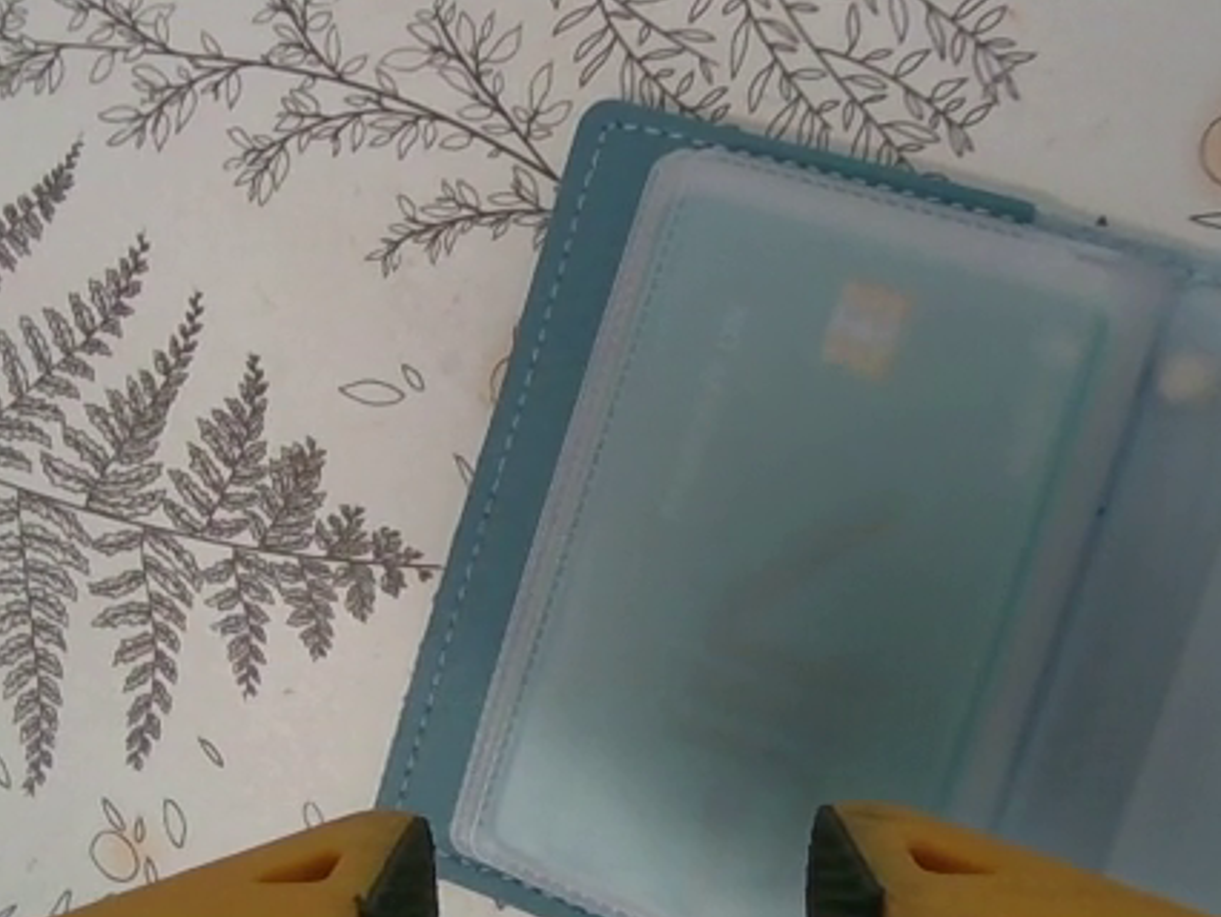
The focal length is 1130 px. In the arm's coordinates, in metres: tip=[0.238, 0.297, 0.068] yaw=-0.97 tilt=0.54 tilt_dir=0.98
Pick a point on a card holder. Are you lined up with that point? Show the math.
Card holder: pixel (1188, 629)
Spot straight below the gripper: (704, 744)
Gap right in the picture ~ 0.056 m
Gap up in the picture ~ 0.015 m
Picture right, in the arm's axes = (cos(yaw), sin(yaw)) = (cos(-0.97), sin(-0.97)) = (0.565, -0.825)
Picture up, in the arm's axes = (-sin(yaw), cos(yaw)) = (0.825, 0.565)
Move = gap right * picture right + gap up * picture up = 0.056 * (0.565, -0.825) + 0.015 * (0.825, 0.565) = (0.044, -0.038) m
Target = tip + move = (0.238, 0.297) + (0.044, -0.038) = (0.282, 0.259) m
Length of the move = sqrt(0.044**2 + (-0.038)**2) = 0.058 m
Lined up (within 0.02 m)? 0.058 >= 0.02, so no
